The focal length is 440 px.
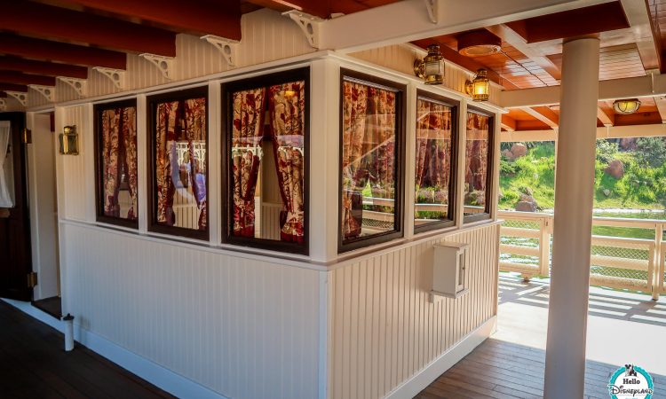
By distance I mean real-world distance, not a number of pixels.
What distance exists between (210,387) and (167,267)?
0.92 metres

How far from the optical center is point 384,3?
2.26 meters

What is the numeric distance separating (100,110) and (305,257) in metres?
2.64

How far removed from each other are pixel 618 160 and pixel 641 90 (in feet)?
48.6

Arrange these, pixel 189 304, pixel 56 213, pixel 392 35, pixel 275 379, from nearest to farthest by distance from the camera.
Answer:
pixel 392 35
pixel 275 379
pixel 189 304
pixel 56 213

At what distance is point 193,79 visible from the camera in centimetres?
300

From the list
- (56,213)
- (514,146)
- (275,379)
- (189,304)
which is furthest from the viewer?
(514,146)

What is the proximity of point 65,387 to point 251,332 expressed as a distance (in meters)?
1.75

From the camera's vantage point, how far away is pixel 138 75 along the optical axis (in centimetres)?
348

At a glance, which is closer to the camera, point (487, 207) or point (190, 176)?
point (190, 176)

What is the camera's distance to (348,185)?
269cm

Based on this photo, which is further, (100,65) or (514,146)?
(514,146)

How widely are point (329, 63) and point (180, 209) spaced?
5.71 ft

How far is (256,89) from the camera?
2.71 m

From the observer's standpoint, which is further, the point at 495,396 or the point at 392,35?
the point at 495,396

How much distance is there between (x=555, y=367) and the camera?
2803 mm

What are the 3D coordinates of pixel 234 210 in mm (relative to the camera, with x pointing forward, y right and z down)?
(2902, -650, 74)

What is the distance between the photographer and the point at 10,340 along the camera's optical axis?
422 centimetres

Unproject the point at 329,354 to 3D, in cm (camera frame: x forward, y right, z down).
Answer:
(241, -2, 85)

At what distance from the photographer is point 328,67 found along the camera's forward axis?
7.66 ft

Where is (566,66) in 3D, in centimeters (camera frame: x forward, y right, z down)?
(271, 144, -83)

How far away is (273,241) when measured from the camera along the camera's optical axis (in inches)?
105

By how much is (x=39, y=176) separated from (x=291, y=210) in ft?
12.7
